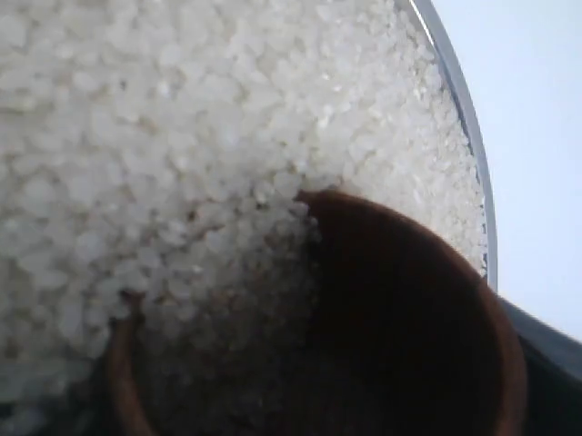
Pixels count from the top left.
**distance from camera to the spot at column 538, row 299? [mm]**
220

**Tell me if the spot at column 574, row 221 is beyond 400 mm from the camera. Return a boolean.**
False

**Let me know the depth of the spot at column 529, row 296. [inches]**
8.5

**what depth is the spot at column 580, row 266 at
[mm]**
242

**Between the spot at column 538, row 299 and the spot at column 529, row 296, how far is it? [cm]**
0.8

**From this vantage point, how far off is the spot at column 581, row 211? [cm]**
24.1

